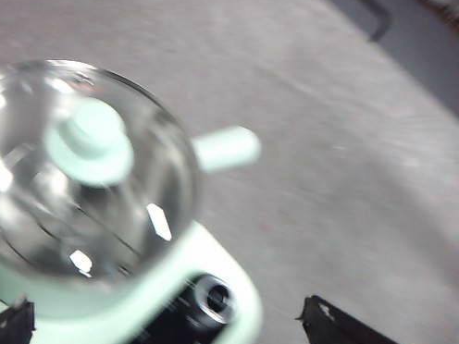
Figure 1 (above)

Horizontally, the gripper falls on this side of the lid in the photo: right
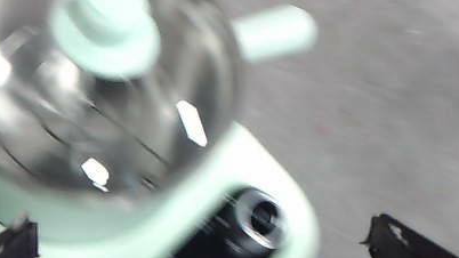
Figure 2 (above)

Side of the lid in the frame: left.
